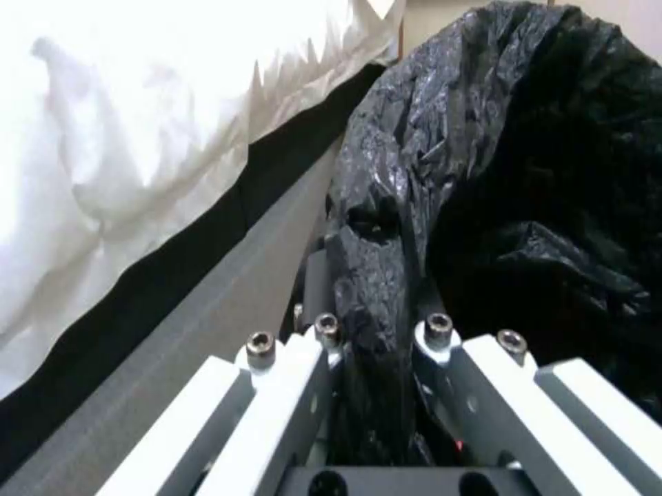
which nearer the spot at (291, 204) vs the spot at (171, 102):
spot at (171, 102)
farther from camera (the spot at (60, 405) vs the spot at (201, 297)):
spot at (201, 297)
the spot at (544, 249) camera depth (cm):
19.7
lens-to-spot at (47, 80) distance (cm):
26.8
